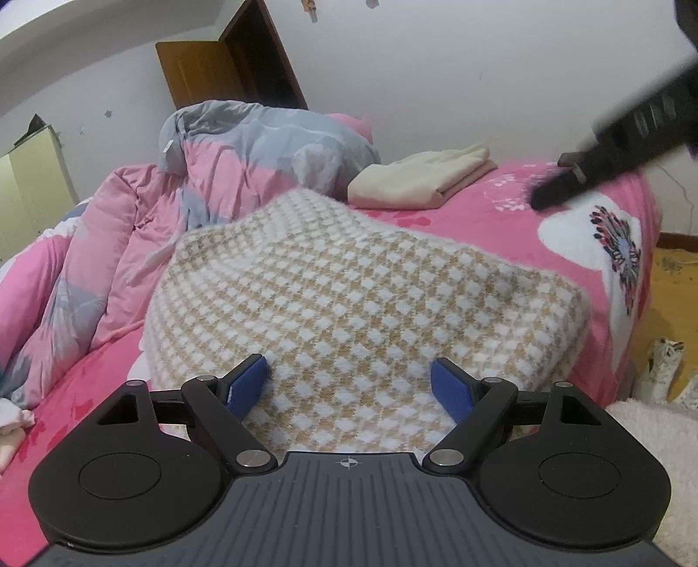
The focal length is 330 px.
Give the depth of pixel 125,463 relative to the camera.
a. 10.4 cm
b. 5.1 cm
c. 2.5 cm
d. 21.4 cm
b

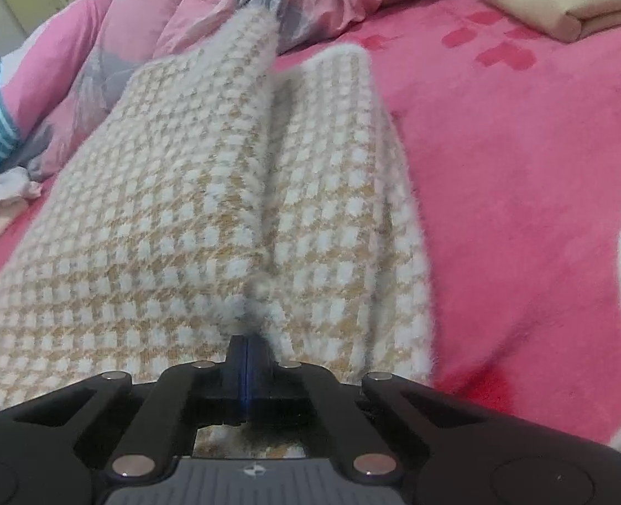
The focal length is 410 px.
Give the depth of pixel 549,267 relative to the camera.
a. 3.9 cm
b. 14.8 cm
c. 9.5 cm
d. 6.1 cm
b

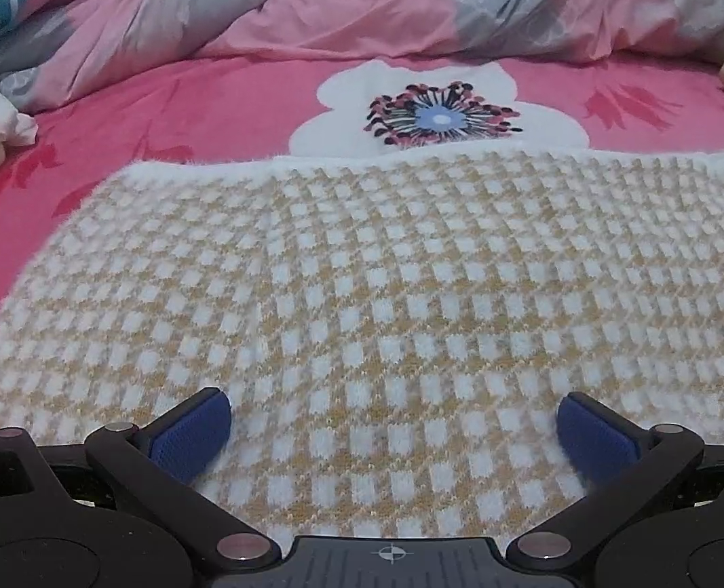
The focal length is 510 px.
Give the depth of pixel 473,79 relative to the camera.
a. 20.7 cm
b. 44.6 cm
b

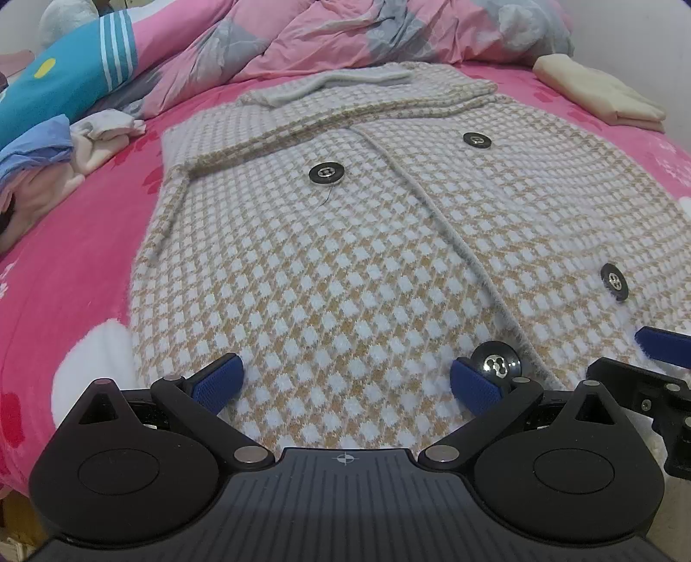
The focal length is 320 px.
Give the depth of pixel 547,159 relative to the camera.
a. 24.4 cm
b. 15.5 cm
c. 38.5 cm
a

